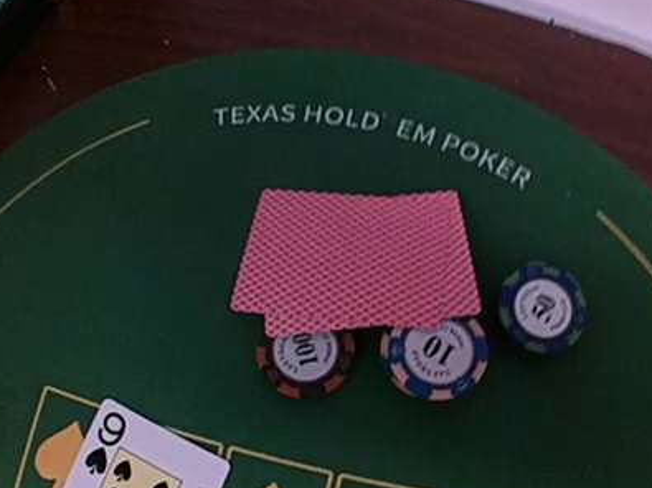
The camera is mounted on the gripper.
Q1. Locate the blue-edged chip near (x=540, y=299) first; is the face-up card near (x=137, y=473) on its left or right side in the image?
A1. Left.

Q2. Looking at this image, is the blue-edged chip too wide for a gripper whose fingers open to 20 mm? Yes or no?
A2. Yes.

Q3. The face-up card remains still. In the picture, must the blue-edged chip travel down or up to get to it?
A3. Down.

